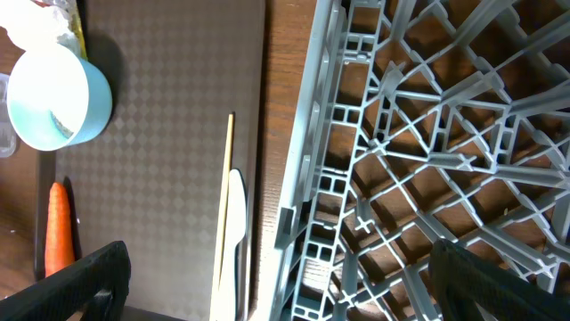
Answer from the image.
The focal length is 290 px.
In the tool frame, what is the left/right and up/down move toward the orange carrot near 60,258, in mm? left: 275, down: 187
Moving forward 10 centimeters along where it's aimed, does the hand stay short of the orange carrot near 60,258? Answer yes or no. Yes
